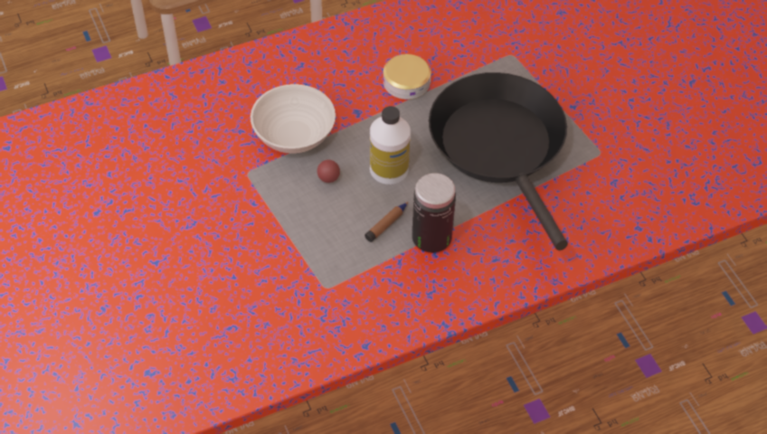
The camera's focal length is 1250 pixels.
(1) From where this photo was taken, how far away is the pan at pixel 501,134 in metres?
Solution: 2.20 meters
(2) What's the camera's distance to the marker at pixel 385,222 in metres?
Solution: 2.07 meters
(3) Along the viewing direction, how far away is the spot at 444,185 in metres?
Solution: 1.96 meters
